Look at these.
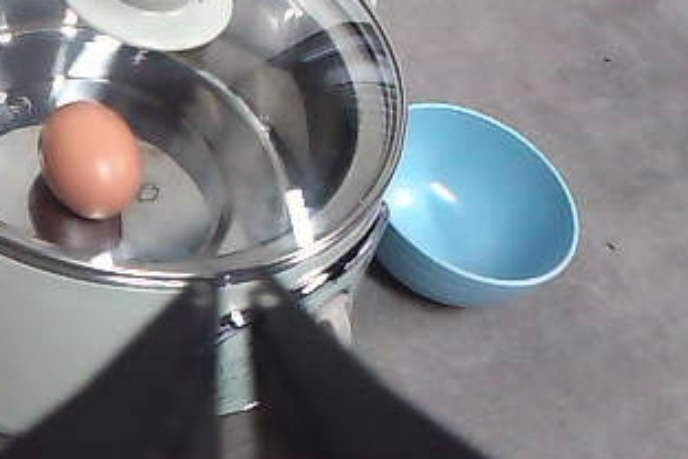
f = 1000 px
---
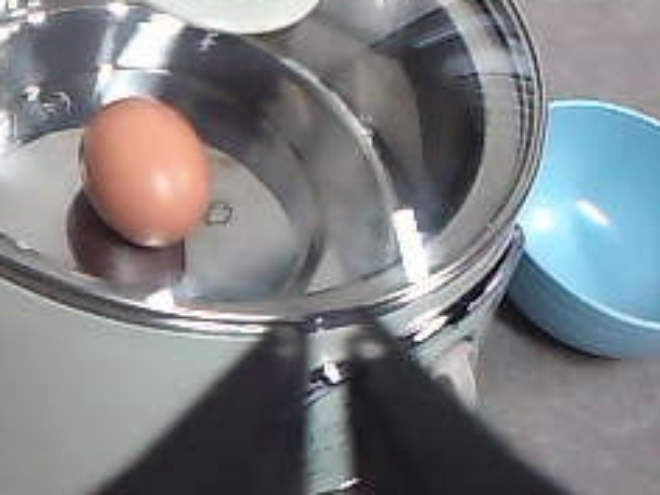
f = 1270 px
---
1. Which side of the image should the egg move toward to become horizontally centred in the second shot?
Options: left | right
right
